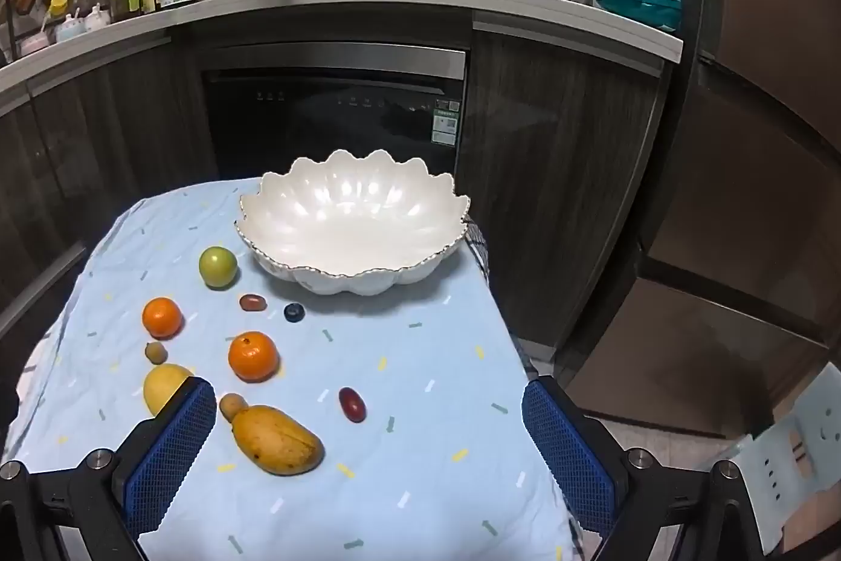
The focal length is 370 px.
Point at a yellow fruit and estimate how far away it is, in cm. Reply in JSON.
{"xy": [163, 381], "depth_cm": 27.1}
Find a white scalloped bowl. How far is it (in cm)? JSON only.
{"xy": [374, 223], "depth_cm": 51.8}
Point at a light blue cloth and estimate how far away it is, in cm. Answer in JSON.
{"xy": [428, 502], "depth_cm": 24.4}
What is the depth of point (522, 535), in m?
0.216
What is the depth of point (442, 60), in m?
0.534
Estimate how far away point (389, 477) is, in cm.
26.2
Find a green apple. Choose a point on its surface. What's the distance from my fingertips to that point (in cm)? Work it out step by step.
Where the fingertips would meet: pixel (371, 372), depth ≈ 12.9 cm
Green apple: pixel (217, 264), depth ≈ 41.0 cm
Forward = object depth - fingertip depth = 41.0 - 12.9 = 28.1 cm
Right of the fingertips ≈ -17.7 cm
Down from the fingertips ≈ -4.3 cm
Straight-line distance = √(forward² + right² + down²) = √(28.1² + (-17.7)² + (-4.3)²) = 33.5 cm
